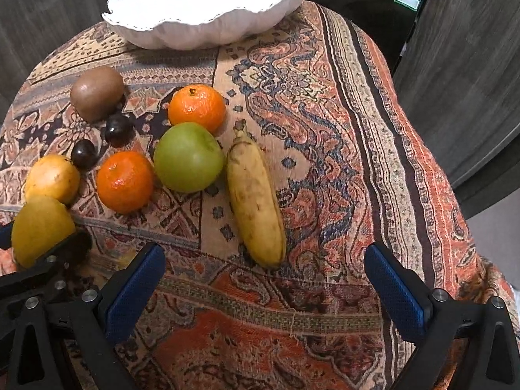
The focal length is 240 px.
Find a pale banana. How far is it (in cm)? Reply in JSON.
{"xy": [251, 190], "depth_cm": 15.0}
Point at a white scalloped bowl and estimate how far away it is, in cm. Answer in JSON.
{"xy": [220, 3], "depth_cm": 31.3}
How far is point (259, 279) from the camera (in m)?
0.14
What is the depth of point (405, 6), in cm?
29.6
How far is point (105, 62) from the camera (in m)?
0.26
